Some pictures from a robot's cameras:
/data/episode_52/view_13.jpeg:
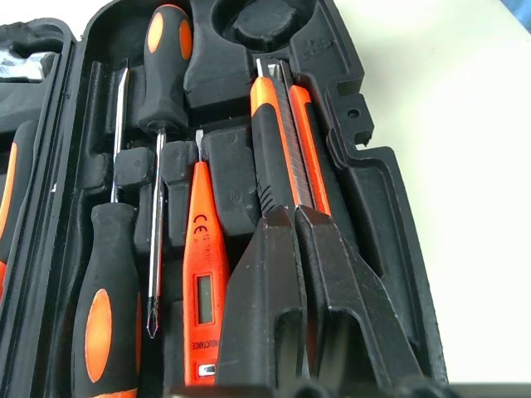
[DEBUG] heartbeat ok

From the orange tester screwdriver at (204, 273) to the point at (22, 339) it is 7.1 centimetres.
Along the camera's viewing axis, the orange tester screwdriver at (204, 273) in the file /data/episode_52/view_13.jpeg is 12.4 centimetres out.
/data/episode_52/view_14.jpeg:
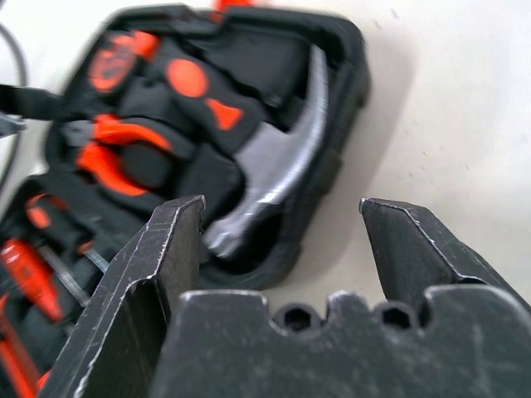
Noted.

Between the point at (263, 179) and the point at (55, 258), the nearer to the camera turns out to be the point at (263, 179).
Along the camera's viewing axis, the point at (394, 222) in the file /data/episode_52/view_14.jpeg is 8.3 centimetres out.
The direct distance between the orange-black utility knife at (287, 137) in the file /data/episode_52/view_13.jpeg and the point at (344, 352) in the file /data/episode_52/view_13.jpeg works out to 9.3 centimetres.
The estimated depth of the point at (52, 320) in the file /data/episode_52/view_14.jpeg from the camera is 19.7 centimetres.
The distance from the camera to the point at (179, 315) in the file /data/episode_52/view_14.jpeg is 5.2 centimetres.
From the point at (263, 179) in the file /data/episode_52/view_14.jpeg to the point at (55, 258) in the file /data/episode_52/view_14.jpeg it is 15.3 centimetres.
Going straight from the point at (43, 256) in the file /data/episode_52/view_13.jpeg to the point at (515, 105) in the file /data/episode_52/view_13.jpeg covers 22.3 centimetres.
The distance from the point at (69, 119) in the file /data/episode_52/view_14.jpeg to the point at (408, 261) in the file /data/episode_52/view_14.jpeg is 25.6 centimetres.
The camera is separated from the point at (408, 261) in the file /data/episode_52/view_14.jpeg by 7.7 centimetres.
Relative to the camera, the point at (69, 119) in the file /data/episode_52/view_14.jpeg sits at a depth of 24.6 centimetres.
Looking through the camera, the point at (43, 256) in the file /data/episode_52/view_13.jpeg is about 13.5 centimetres away.
